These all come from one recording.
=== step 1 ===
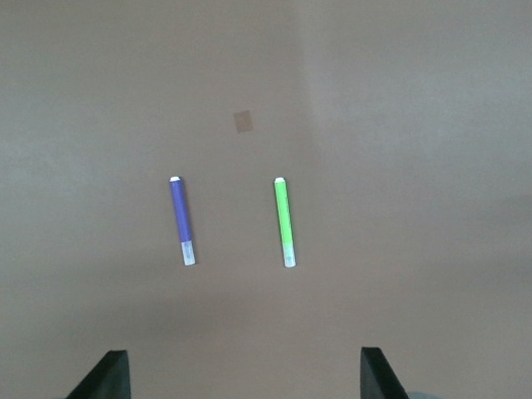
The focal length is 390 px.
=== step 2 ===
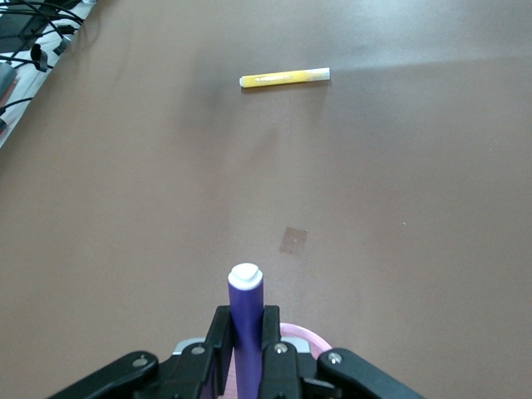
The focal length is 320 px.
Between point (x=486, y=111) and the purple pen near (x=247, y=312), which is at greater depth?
Point (x=486, y=111)
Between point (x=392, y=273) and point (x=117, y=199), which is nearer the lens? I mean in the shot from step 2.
Point (x=392, y=273)
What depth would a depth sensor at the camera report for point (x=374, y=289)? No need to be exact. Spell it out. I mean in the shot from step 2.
Two hundred ninety-nine millimetres
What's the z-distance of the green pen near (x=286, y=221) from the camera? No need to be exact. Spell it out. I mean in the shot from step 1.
Five hundred seventy-seven millimetres
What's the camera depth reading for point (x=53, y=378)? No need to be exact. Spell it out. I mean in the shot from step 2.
Two hundred ninety-eight millimetres
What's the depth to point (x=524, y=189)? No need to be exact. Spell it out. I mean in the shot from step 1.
Five hundred sixty-four millimetres
